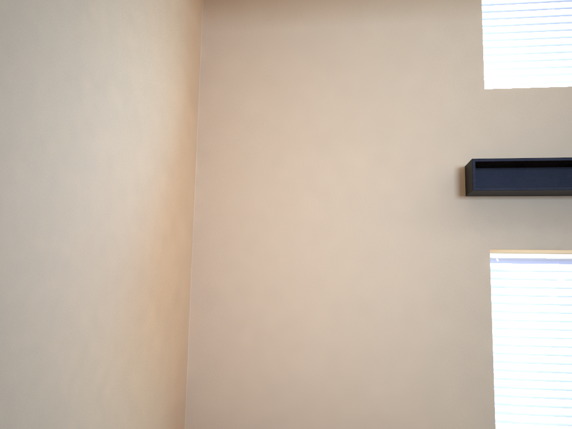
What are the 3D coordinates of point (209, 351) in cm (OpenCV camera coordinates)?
(-55, 88, 352)

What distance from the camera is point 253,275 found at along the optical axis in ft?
11.7

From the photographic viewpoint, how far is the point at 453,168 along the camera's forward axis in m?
3.47

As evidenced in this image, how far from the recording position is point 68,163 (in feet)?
6.63

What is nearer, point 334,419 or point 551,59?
point 334,419

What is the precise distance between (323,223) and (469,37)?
171 centimetres

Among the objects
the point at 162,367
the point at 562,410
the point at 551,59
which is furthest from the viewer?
the point at 551,59

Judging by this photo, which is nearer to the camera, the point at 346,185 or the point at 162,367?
the point at 162,367

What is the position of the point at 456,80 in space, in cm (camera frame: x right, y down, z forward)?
(122, -105, 355)

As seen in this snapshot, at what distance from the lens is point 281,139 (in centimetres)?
366

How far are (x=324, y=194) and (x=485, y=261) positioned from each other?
1.19 metres

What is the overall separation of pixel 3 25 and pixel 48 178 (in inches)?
21.4

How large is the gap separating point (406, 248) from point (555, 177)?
110 centimetres

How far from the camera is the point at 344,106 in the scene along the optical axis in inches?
143

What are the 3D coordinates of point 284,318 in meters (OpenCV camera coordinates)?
(-0.01, 0.64, 3.49)

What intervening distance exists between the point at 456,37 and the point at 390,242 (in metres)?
1.57

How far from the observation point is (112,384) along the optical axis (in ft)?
7.88

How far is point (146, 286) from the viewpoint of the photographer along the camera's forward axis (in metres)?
2.81

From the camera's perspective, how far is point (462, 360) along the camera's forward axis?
331 centimetres

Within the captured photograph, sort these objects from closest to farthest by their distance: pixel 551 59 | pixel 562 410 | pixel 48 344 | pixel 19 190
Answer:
pixel 19 190, pixel 48 344, pixel 562 410, pixel 551 59

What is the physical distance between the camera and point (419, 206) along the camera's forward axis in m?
3.47

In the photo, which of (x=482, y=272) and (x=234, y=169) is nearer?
(x=482, y=272)

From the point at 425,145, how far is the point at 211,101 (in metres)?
1.62
